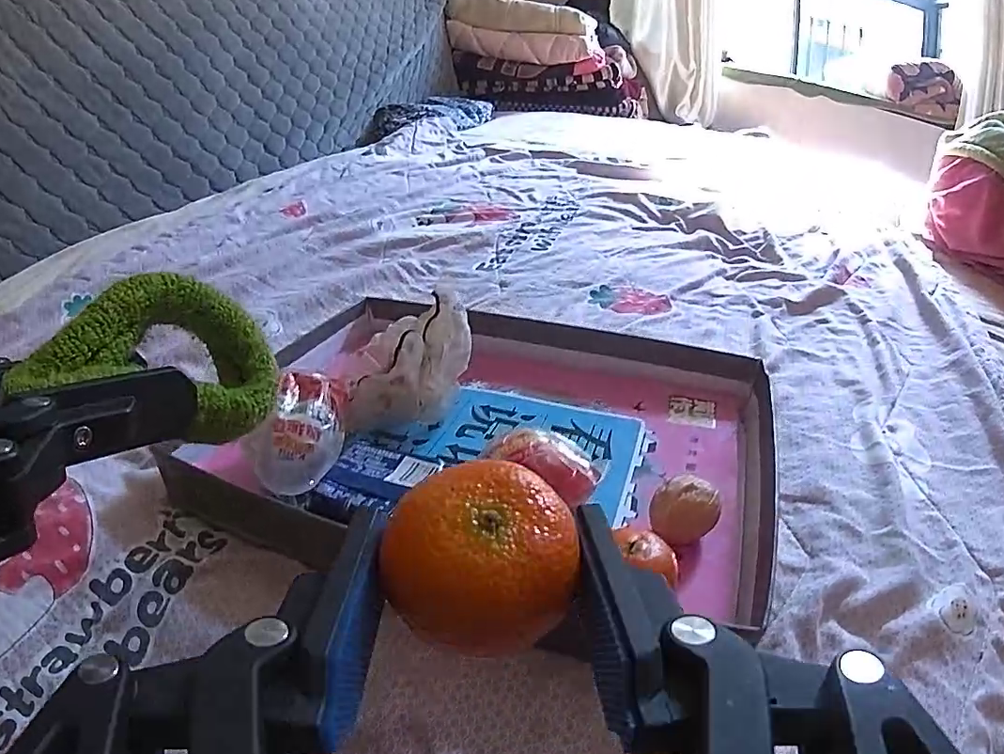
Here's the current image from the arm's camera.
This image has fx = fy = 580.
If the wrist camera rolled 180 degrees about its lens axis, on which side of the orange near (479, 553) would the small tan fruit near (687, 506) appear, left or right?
Left
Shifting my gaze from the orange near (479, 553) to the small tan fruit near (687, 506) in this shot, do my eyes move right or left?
Right
